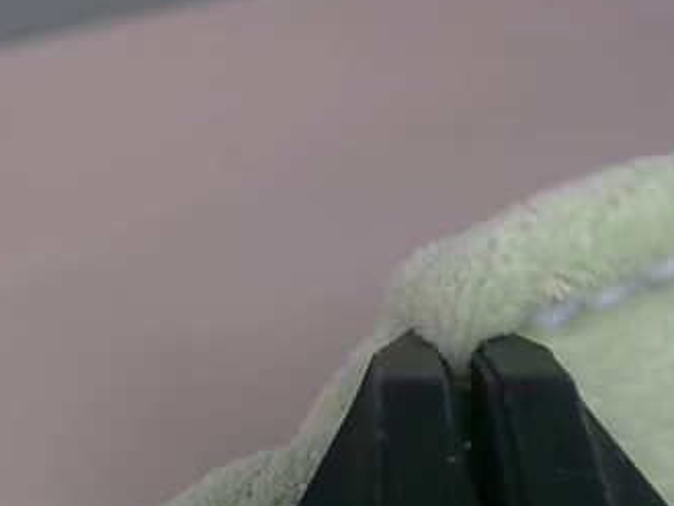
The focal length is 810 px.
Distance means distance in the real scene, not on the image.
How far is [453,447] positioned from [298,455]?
1.15 inches

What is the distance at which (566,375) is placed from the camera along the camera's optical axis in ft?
0.26

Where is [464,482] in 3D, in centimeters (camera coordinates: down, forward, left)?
(1.9, 6.6, -1.1)

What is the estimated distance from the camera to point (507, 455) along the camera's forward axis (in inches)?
2.74

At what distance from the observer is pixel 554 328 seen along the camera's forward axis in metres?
0.10

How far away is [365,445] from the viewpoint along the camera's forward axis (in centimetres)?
7.1

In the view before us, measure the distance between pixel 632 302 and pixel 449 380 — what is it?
33 mm

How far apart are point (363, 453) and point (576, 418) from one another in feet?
0.07

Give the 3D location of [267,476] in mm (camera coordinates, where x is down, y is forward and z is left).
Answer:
(27, 96, 8)

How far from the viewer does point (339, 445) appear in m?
0.07

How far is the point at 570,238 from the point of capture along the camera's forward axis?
3.80 inches

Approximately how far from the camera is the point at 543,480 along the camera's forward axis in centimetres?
6.6

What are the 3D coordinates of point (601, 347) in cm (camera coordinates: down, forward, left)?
(1.2, 10.0, -3.3)

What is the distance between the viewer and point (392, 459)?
68 mm

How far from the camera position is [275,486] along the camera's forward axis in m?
0.09
